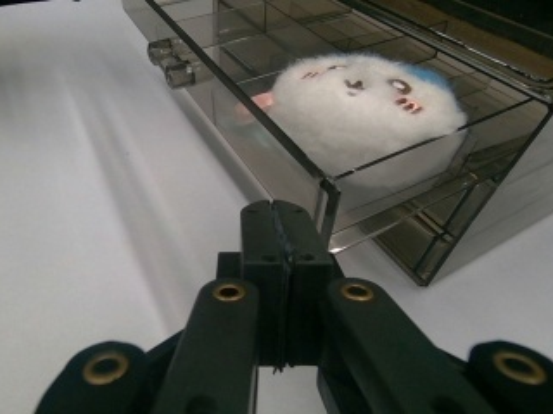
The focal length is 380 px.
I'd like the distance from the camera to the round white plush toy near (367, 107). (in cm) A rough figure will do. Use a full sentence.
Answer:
The depth of the round white plush toy near (367, 107) is 12 centimetres.
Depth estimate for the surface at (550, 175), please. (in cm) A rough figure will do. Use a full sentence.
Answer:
In this image, the depth of the surface at (550, 175) is roughly 18 centimetres.
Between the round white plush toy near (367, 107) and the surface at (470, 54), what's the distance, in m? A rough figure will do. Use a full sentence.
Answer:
distance from the round white plush toy near (367, 107) to the surface at (470, 54) is roughly 0.05 metres
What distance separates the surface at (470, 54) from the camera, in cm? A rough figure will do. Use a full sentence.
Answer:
The camera sees the surface at (470, 54) at a depth of 14 centimetres.
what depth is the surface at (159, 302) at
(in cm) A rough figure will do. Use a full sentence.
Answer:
Looking through the camera, the surface at (159, 302) is about 17 centimetres away.
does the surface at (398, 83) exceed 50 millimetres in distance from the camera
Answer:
Yes
